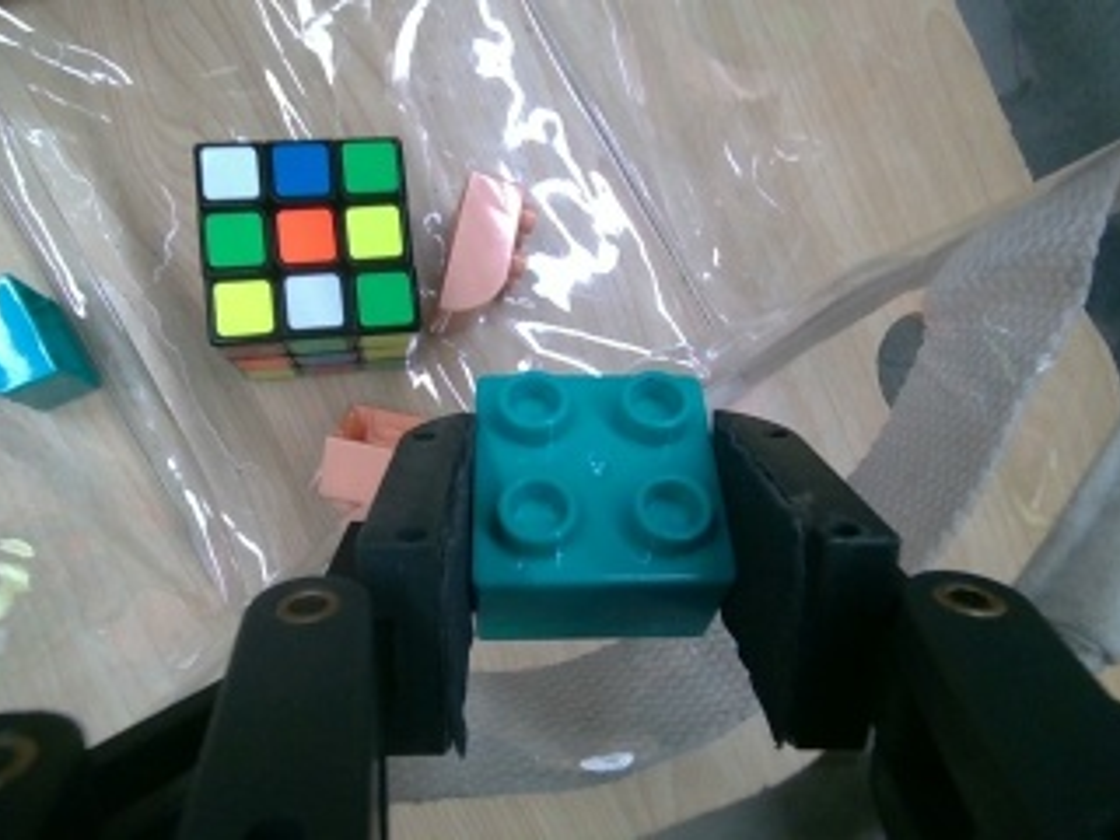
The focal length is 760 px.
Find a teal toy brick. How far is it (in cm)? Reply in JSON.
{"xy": [600, 561], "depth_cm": 9.0}
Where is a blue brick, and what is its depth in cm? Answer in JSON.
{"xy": [8, 323], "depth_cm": 21.1}
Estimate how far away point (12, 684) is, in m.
0.23
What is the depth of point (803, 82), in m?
0.31
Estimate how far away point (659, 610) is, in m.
0.09
